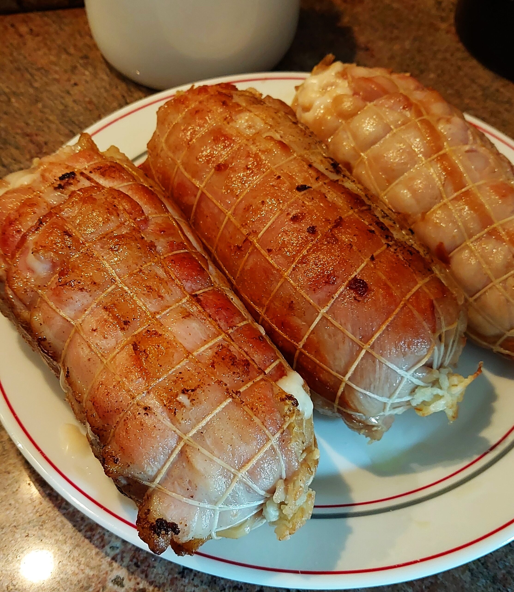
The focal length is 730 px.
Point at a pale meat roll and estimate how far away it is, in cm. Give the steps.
Location: (311, 257)
Endpoints: (176, 96), (448, 416)
Size in pixels = √((448 − 176)² + (416 − 96)²) = 420 px
Physical size ≈ 15.6 cm
Depth = focal length × physical size / size in pixels = 730 × 15.6 / 420 = 27.1 cm
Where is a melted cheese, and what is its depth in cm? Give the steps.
Location: (297, 392)
Endpoints: (286, 373), (311, 415)
Size in pixels = √((311 − 286)² + (415 − 373)²) = 49 px
Physical size ≈ 1.7 cm
Depth = focal length × physical size / size in pixels = 730 × 1.7 / 49 = 25.3 cm
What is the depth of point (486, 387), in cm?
29.7
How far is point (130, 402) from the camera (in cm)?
23.7
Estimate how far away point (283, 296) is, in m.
0.273
